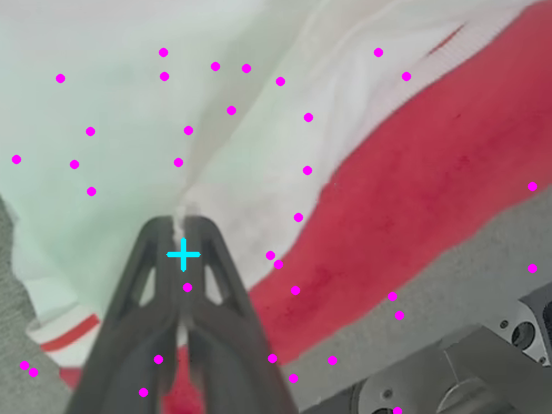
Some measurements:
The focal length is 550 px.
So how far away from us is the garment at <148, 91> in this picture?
around 0.120 m
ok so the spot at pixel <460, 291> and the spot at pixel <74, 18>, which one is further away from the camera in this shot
the spot at pixel <460, 291>
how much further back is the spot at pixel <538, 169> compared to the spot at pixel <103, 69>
around 0.081 m
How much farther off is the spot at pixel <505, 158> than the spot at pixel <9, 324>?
around 0.032 m
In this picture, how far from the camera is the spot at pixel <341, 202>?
around 0.170 m
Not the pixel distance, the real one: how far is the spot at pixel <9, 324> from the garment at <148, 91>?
around 0.086 m
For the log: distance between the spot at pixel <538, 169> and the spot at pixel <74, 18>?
around 0.158 m
